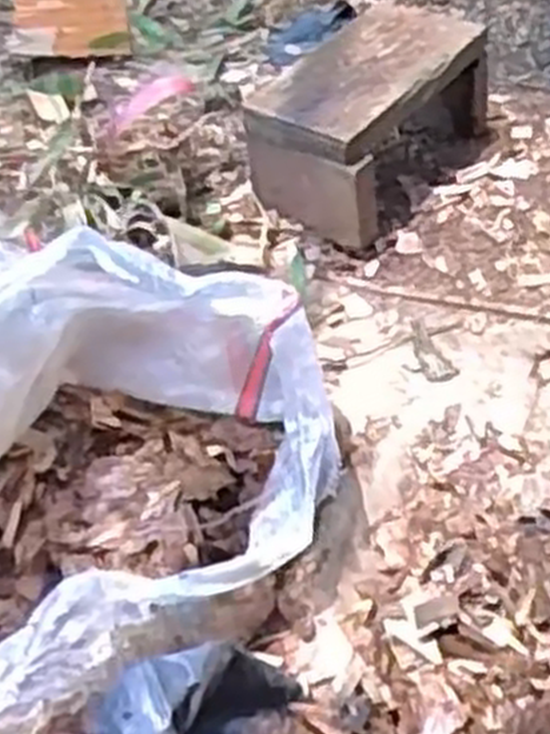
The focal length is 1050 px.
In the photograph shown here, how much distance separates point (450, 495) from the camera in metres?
0.73

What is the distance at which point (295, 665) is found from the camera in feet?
2.25

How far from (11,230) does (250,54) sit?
527mm

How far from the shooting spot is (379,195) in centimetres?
101.8

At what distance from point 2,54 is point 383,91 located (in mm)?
625

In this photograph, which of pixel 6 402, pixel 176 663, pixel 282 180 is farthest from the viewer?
pixel 282 180

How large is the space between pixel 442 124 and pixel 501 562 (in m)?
0.56

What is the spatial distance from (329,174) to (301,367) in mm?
301

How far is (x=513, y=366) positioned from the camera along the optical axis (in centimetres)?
82.8

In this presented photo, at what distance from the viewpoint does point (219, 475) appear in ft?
2.48

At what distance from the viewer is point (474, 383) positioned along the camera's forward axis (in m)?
0.82

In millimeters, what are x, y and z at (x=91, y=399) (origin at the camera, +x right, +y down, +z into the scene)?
(-135, 22, 818)

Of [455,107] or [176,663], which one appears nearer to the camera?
[176,663]

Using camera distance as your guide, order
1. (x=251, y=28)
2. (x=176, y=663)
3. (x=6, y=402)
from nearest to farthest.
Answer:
(x=176, y=663) → (x=6, y=402) → (x=251, y=28)

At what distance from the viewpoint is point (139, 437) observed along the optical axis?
0.79 metres

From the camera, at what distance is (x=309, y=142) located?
35.21 inches

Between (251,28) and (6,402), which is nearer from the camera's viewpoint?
(6,402)

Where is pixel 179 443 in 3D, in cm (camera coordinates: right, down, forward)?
(-6.5, 5.1, 75.9)

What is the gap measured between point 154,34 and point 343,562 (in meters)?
0.84

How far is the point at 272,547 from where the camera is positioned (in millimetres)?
667

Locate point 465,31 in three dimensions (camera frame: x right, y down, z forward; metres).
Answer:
(0.184, -0.326, 0.976)

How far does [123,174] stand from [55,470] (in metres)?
0.32
